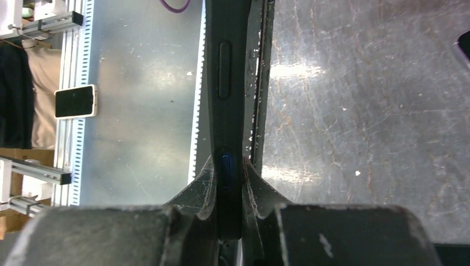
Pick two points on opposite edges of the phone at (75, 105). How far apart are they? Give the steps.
Real span ~ 7.8 cm
Edge pixels: (74, 87), (77, 117)
Span in pixels = sqrt((77 - 74)**2 + (117 - 87)**2) = 30 px
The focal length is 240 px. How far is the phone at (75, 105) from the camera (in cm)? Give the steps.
Depth = focal length * real span / span in pixels = 240 * 7.8 / 30 = 62.4 cm
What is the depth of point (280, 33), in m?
0.411
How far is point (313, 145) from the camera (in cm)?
38.4
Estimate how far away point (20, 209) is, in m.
0.694
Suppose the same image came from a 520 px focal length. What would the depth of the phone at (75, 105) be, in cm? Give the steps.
Depth = focal length * real span / span in pixels = 520 * 7.8 / 30 = 135.2 cm
